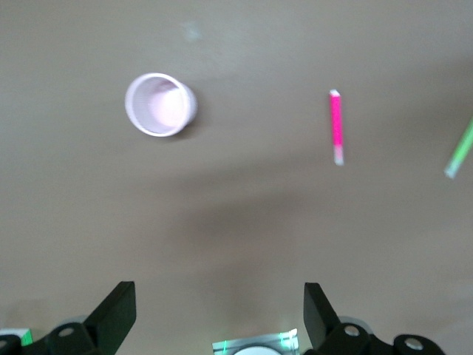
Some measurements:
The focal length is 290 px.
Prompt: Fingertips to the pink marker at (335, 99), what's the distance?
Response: 16.8 inches

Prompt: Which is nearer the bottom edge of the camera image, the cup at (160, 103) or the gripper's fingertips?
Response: the gripper's fingertips

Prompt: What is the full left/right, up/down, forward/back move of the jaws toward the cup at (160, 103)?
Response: left by 4.9 inches, up by 6.4 inches, forward by 13.3 inches

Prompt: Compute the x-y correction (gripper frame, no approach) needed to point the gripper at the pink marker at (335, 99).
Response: right by 7.0 inches, up by 6.8 inches

